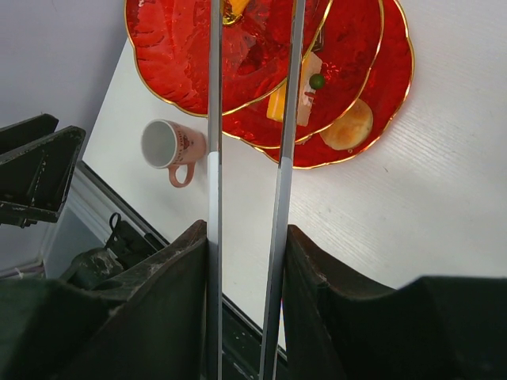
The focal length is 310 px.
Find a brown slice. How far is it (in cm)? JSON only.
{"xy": [351, 130], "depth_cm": 35.4}
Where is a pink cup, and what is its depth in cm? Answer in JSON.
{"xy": [161, 138], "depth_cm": 46.6}
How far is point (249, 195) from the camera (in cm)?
47.7
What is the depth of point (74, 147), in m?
0.278
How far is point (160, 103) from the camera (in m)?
0.545
